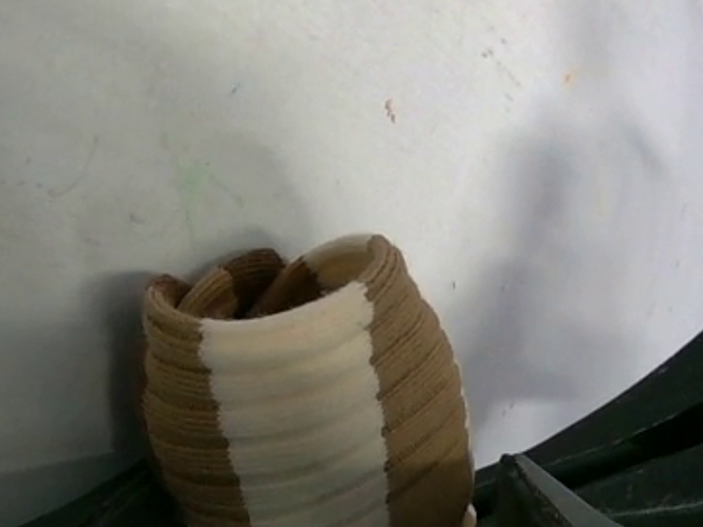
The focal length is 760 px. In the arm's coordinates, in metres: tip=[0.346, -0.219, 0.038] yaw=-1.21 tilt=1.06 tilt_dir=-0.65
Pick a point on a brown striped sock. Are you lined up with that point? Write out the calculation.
Brown striped sock: at (305, 409)
Spot straight below the gripper: (338, 467)
Offset right in the image: about -0.021 m
Offset up in the image: about 0.023 m
Image right, in the arm's axes = (cos(yaw), sin(yaw)) = (cos(-1.21), sin(-1.21)) = (0.353, -0.936)
Image up, in the arm's axes = (-sin(yaw), cos(yaw)) = (0.936, 0.353)
Move = offset right * image right + offset up * image up = -0.021 * (0.353, -0.936) + 0.023 * (0.936, 0.353) = (0.014, 0.028) m
New position = tip + move = (0.346, -0.219) + (0.014, 0.028) = (0.360, -0.191) m
Length of the move = sqrt(0.014^2 + 0.028^2) = 0.031 m
Lined up (within 0.02 m)? 0.031 >= 0.02, so no
